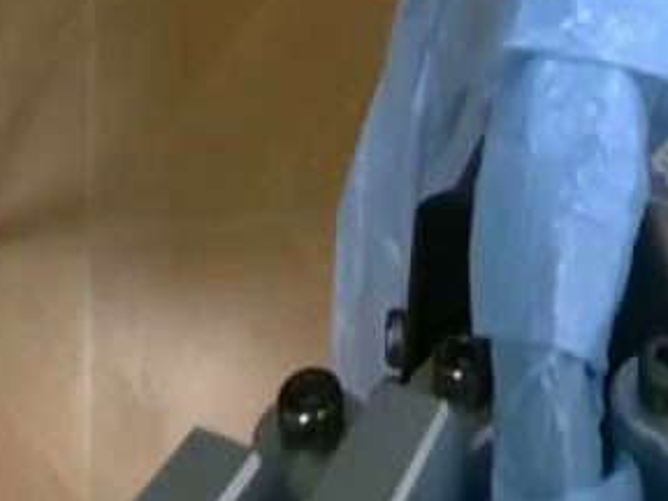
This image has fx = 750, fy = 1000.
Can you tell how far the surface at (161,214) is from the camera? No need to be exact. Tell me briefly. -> I'd say 84cm.
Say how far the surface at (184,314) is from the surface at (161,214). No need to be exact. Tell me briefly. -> ~8cm
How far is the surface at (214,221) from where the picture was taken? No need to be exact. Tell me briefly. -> Depth: 84cm.
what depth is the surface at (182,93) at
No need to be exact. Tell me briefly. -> Estimated at 86cm.
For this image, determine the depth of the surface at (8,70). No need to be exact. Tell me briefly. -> The camera is 87cm from the surface at (8,70).
